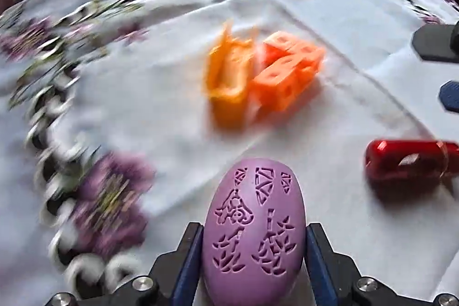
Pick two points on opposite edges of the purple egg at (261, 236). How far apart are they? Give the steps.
Physical size ≈ 3.9 cm
Edge pixels: (203, 236), (304, 236)
Size in the image = 304 − 203 = 101 px
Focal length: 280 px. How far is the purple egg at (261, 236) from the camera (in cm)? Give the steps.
Depth = focal length × physical size / size in the image = 280 × 3.9 / 101 = 10.8 cm
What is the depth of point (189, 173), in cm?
15.1
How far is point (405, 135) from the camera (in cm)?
18.2
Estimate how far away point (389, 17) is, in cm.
27.9
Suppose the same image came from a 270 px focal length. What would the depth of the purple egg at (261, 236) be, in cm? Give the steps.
Depth = focal length × physical size / size in the image = 270 × 3.9 / 101 = 10.4 cm
